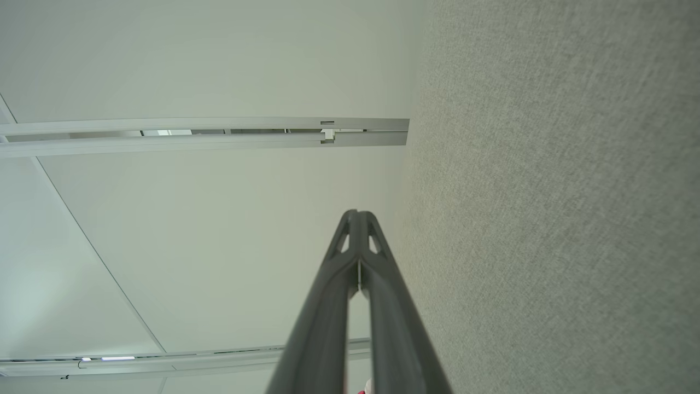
Give me the difference in range between the spot at 82,250 and the spot at 100,76, the first being farther. Tell me briefly.
Answer: 16.7 cm, approximately.
Can you tell me which is farther away, the spot at 138,249 or the spot at 213,153? Tell me briefly.
Answer: The spot at 138,249 is deeper.
Camera distance of the spot at 269,171? Tell me briefly.
Answer: Approximately 60.2 cm.
Measure the straight-line distance from the spot at 100,76 to the spot at 269,171. Tell me briefly.
Answer: I'd say 34.9 cm.
the depth at the spot at 308,98? Tell me briefly.
Answer: It's about 54.6 cm away.
distance from camera to the spot at 282,37? Tell me briefly.
Answer: Roughly 49.9 cm from the viewpoint.
